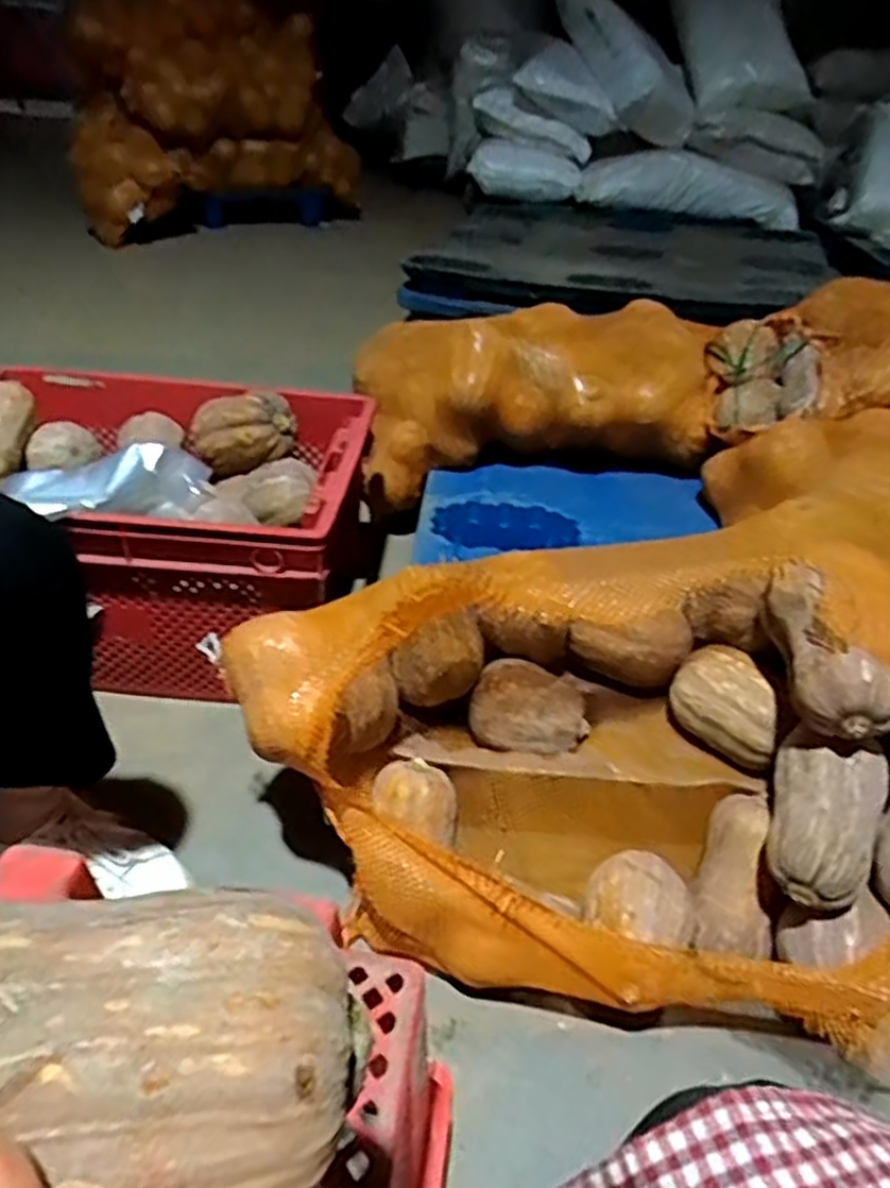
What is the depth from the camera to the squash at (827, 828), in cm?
72.8
